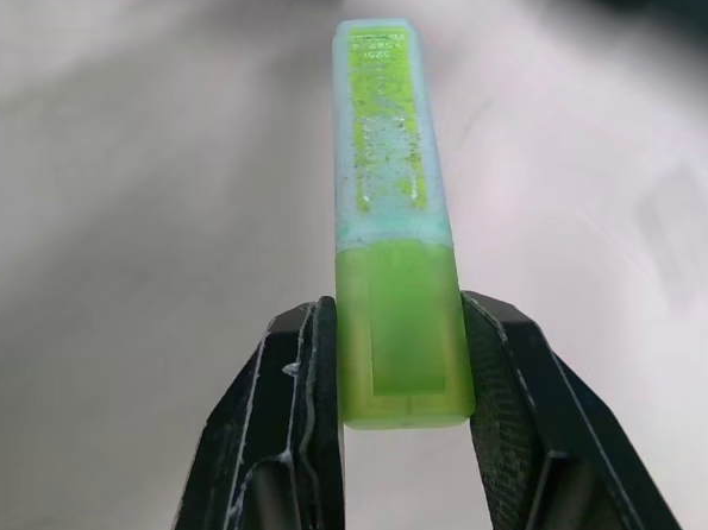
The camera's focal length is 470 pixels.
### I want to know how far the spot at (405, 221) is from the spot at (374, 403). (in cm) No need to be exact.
Approximately 4 cm

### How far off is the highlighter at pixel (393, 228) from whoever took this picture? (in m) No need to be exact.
Approximately 0.09 m

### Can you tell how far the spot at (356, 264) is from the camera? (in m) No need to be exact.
Approximately 0.09 m

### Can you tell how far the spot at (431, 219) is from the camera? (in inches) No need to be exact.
Approximately 4 in

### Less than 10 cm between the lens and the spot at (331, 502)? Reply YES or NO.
YES

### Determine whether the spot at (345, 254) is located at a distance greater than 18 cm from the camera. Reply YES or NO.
NO

